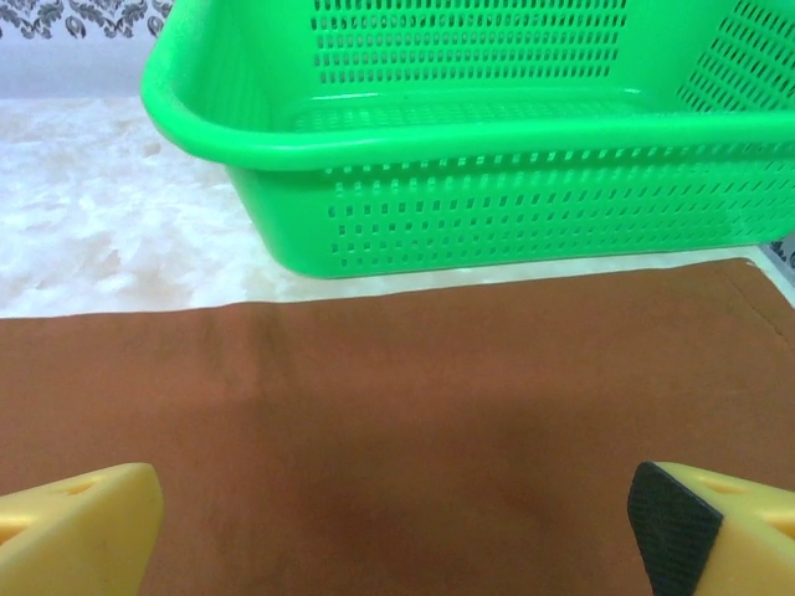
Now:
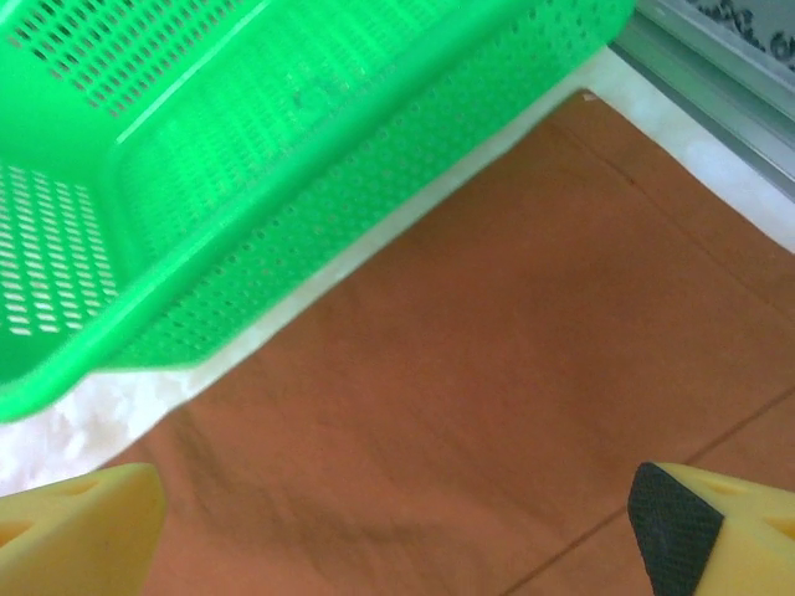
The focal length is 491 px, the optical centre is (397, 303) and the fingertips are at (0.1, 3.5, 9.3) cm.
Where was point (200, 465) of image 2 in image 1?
[274, 357]
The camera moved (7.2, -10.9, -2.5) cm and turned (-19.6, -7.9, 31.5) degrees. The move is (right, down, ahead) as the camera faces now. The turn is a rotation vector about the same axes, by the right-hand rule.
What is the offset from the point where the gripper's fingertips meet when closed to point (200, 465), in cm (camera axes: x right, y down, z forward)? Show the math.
In image 1: (274, 357)
Lens distortion: small
Corrected for the turn = (274, 357) rotated by (19.6, 7.9, -31.5) degrees = (341, 234)
Parallax in y = 234 - 465 = -231 px
Pixels from centre = 234 - 303 = -69 px
Depth = (focal length × move down - pixels from centre × move ahead) / parallax = (491 × (-10.9) - (-69) × (-2.5)) / (-231) = (-5351.9 - 172.5) / (-231) = -5524.4 / (-231) = 23.9 cm
Right of the camera ≈ -9.7 cm
Down from the camera ≈ 8.0 cm
From the fingertips = (right, down, depth) - fingertips = (-9.7, 8.0, 23.9) - (0.1, 3.5, 9.3) = (-9.8, 4.5, 14.6) cm
Is that point where the fingertips would close? no
